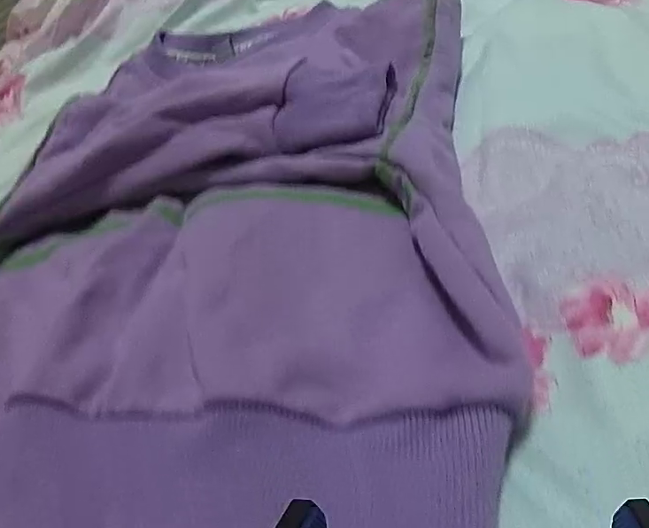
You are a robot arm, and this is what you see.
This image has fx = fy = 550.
please estimate depth for the spot at pixel (352, 306)
(in centimeters) Approximately 19.7 cm.
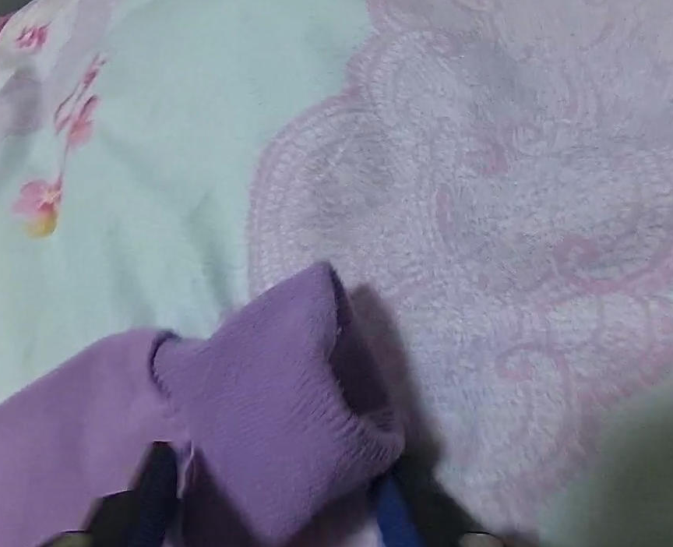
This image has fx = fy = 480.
please estimate depth for the spot at pixel (459, 156)
(in centimeters) Approximately 12.1 cm.
